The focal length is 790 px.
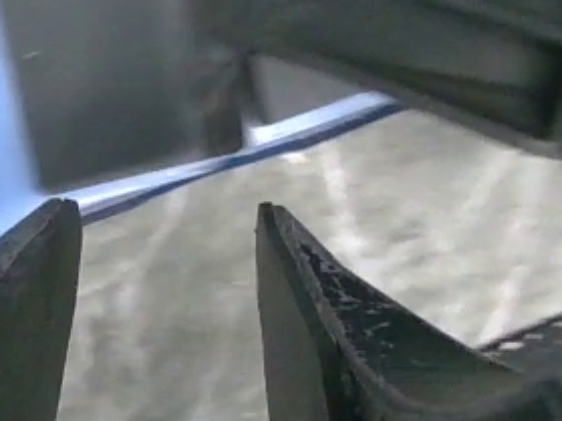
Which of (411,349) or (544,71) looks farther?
(544,71)

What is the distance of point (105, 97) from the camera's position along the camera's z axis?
0.185 meters

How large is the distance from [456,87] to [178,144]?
7.0cm

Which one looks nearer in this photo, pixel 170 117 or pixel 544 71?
pixel 544 71

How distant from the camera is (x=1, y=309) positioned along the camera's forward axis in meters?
0.091

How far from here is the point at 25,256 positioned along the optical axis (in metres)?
0.109

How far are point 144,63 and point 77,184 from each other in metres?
0.034

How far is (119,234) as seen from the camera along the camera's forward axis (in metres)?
0.207

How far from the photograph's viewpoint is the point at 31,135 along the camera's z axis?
0.180m

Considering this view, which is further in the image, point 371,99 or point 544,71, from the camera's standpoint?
point 371,99

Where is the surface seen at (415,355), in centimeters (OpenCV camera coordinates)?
(1.3, 1.4, 8.2)

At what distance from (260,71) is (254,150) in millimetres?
24

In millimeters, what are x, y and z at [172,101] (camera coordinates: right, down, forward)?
(-27, -27, 193)

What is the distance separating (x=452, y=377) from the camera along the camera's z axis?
7.3cm

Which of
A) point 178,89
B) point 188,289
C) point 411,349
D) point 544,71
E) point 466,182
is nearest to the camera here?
point 411,349

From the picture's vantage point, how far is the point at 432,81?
170mm

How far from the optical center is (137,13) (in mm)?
180

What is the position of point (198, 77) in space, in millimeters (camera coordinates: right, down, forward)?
(-21, -33, 193)

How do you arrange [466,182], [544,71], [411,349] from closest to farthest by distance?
1. [411,349]
2. [544,71]
3. [466,182]

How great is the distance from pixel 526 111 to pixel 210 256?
97 millimetres

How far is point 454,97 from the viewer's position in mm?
168

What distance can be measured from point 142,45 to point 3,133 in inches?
1.52
